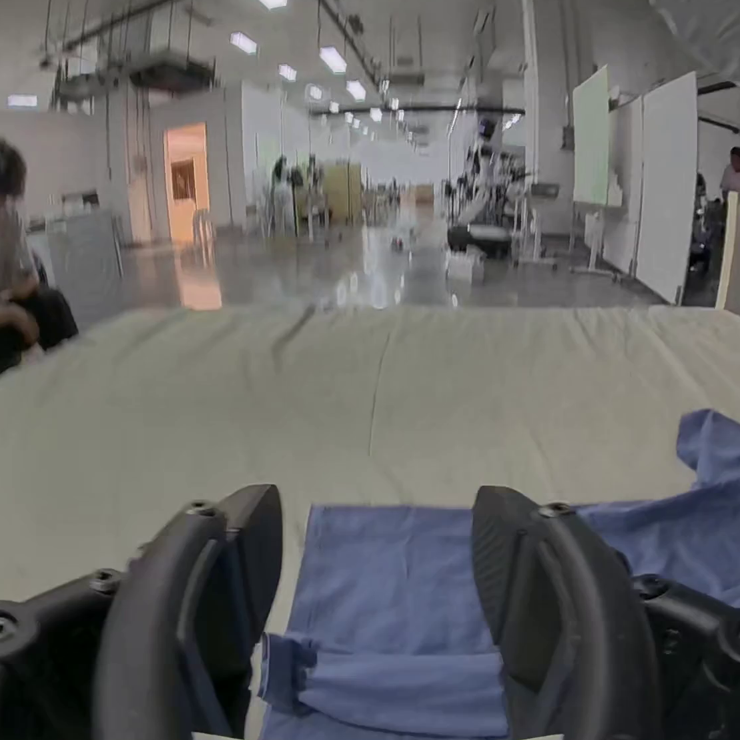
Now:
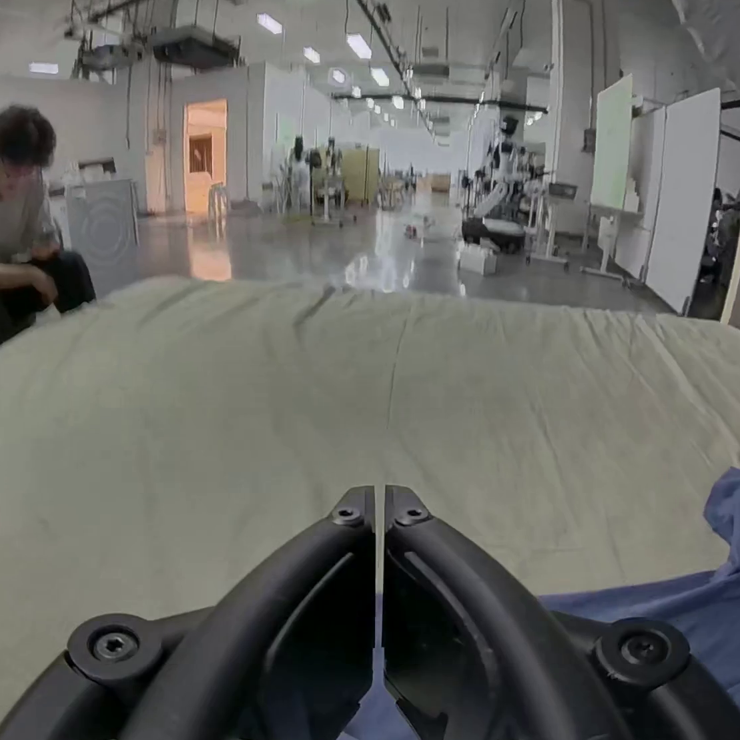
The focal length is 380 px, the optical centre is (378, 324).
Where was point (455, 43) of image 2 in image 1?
[428, 50]
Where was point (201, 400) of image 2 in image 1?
[177, 433]
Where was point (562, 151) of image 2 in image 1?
[542, 150]
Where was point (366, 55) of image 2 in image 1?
[341, 68]
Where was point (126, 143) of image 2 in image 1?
[108, 173]
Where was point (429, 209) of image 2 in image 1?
[414, 221]
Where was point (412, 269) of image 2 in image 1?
[402, 284]
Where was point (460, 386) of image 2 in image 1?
[446, 401]
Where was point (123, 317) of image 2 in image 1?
[101, 352]
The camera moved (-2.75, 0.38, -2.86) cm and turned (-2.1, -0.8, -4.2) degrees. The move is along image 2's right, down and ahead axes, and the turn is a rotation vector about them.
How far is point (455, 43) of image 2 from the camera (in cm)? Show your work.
Match in image 1: (428, 50)
Lens distortion: too large to triangulate
Depth ≈ 588.0 cm
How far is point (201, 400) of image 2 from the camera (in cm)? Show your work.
Match in image 1: (177, 433)
Lens distortion: too large to triangulate
Depth ≈ 51.3 cm
